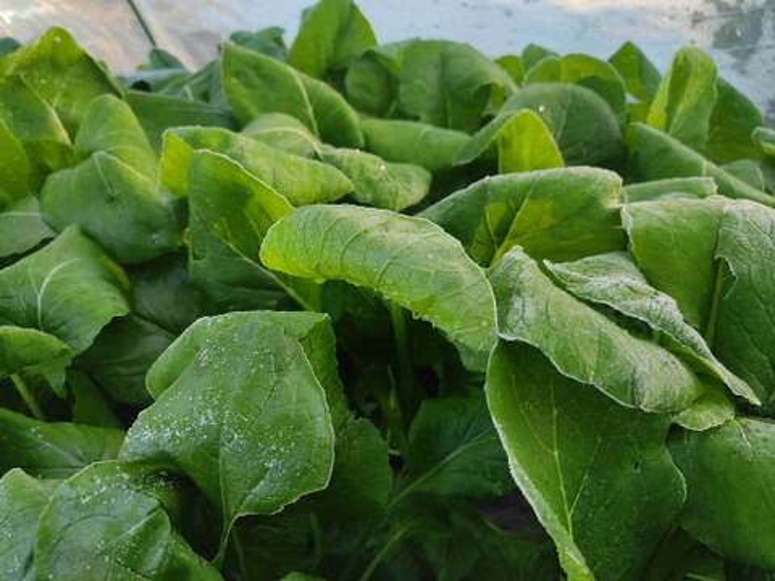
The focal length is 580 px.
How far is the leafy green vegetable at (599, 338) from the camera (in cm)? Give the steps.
Edge pixels: (487, 272), (684, 408)
Physical size: about 16.5 cm
Size in the image = sqrt((684 - 487)^2 + (408 - 272)^2) = 239 px
Distance = focal length * physical size / size in the image = 580 * 16.5 / 239 = 40.0 cm
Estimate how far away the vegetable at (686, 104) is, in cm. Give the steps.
Edge pixels: (708, 54), (672, 137)
Physical size: about 12.1 cm
Size in the image = sqrt((708 - 672)^2 + (137 - 54)^2) = 90 px
Distance = focal length * physical size / size in the image = 580 * 12.1 / 90 = 78.0 cm
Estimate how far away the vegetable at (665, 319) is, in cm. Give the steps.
Edge pixels: (544, 268), (760, 402)
Physical size: about 18.8 cm
Size in the image = sqrt((760 - 544)^2 + (402 - 268)^2) = 254 px
Distance = focal length * physical size / size in the image = 580 * 18.8 / 254 = 42.9 cm
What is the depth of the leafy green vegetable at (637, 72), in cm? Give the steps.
Edge pixels: (615, 51), (654, 95)
Physical size: about 9.4 cm
Size in the image = sqrt((654 - 615)^2 + (95 - 51)^2) = 59 px
Distance = focal length * physical size / size in the image = 580 * 9.4 / 59 = 92.4 cm
